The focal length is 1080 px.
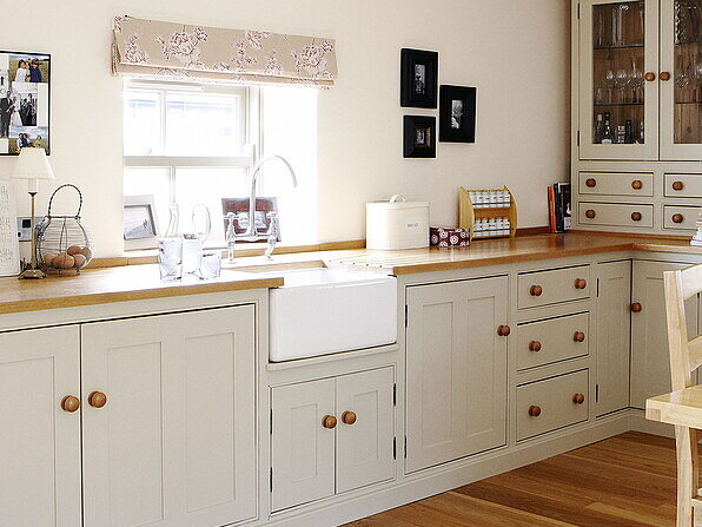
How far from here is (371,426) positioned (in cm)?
395

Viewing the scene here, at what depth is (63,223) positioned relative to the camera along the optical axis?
3686 mm

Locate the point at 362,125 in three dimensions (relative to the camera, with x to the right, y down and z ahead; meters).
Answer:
(0.05, -0.60, 4.67)

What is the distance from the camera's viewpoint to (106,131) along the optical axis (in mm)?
3837

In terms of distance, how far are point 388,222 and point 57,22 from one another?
5.29ft

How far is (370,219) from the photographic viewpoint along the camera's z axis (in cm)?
464

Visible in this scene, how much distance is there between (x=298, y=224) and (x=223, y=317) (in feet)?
3.77

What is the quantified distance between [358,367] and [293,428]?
0.34m

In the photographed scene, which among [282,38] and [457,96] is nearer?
[282,38]

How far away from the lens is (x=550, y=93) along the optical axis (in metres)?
5.60

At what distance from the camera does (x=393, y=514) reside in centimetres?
400

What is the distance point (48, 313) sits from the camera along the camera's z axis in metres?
3.05

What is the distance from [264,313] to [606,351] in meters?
2.08

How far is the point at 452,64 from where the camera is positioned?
5.06 metres

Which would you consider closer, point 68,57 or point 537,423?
point 68,57

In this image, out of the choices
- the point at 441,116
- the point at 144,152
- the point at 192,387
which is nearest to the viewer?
the point at 192,387

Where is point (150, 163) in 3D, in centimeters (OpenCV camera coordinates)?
(-77, -38, 416)

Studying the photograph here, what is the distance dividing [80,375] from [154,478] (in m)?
0.42

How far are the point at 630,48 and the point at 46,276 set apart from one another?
10.4ft

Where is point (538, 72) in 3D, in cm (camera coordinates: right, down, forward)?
(96, -98, 552)

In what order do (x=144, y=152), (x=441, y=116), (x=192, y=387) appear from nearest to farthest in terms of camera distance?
(x=192, y=387)
(x=144, y=152)
(x=441, y=116)

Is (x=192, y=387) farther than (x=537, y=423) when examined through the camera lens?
No

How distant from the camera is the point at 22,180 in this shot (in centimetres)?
362
